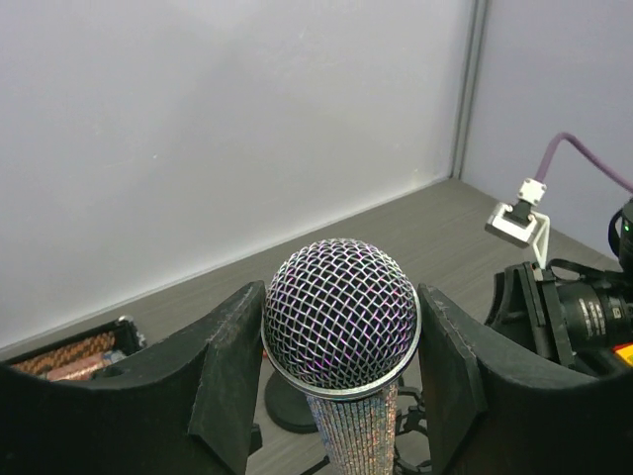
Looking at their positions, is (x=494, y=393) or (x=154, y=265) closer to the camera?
(x=494, y=393)

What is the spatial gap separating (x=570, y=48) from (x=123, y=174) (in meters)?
0.803

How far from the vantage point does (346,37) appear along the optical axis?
2.502ft

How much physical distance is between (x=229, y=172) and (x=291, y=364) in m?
0.722

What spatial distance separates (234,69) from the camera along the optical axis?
0.690 metres

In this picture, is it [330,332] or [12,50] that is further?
[12,50]

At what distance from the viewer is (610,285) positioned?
12.68 inches

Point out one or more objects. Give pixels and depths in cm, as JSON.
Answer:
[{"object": "microphone", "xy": [342, 312], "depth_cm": 11.5}]

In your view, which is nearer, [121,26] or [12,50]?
[12,50]

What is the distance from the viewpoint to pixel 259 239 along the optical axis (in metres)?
0.872

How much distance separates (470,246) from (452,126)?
346mm

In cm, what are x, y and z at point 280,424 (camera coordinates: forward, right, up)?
(5.1, -0.4, -2.2)

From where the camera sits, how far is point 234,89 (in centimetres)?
70.6

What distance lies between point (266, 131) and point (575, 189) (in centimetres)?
61.7

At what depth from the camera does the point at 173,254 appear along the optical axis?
78.8cm

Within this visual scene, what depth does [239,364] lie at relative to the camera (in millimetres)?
77

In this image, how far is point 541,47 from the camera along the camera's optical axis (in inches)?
31.15

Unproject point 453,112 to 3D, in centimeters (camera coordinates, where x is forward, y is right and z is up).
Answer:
(99.8, 32.7, 29.8)
